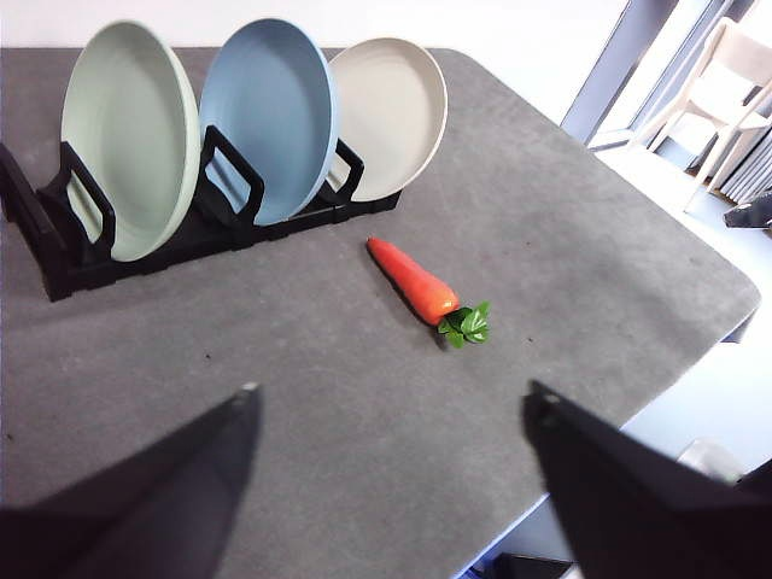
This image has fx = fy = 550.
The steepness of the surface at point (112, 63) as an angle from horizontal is 84 deg.
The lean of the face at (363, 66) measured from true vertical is 26 deg.
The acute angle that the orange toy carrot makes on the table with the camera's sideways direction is 48 deg.
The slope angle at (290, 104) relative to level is 73 deg.
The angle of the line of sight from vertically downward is 48 deg.
